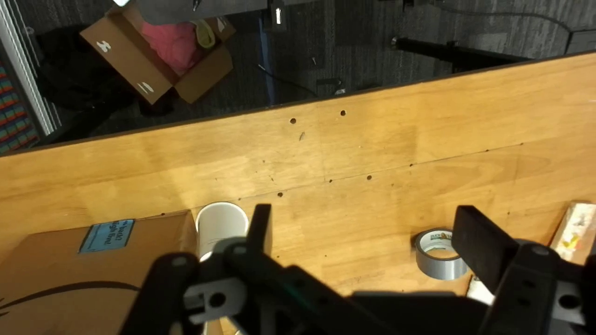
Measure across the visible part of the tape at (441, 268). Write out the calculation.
Physical span ≈ 9.9 cm
Edge pixels: (426, 230), (450, 280)
Apparent span = sqrt((450 - 426)^2 + (280 - 230)^2) = 55 px
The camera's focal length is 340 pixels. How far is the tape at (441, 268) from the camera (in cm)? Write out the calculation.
Distance from the camera = focal length * physical span / apparent span = 340 * 9.9 / 55 = 61.2 cm
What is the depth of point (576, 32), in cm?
164.0
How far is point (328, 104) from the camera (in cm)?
54.1
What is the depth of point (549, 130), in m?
0.615
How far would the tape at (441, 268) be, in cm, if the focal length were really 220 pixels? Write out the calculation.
Distance from the camera = focal length * physical span / apparent span = 220 * 9.9 / 55 = 39.6 cm
